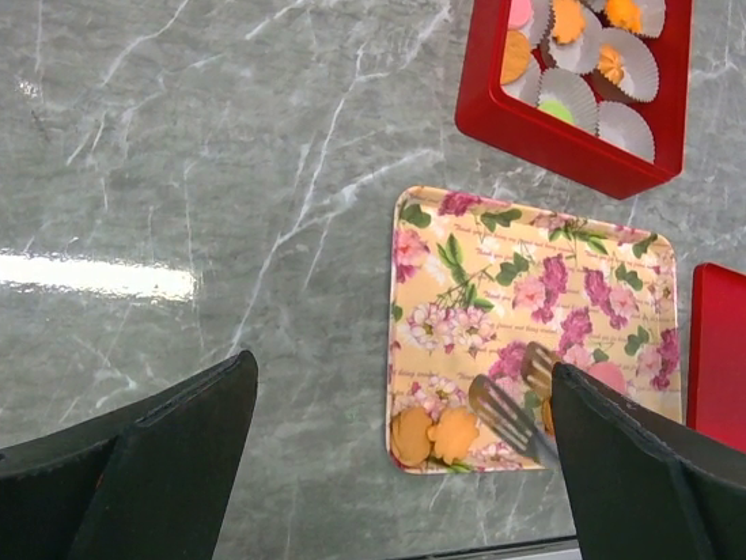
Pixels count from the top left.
If the items were numbered upward starting from the bottom of the picture, which of the pink cookie at pixel <523, 11> or the golden cookie at pixel <454, 432> gets the larger number?

the pink cookie

If the image were flipped top to bottom before planning, on which side, left or right, would the tray at pixel <493, 276> appear?

right

A curtain is lowered over the photo from its top edge. Which of the golden cookie at pixel <454, 432> or the pink cookie at pixel <523, 11> gets covered first?

the pink cookie

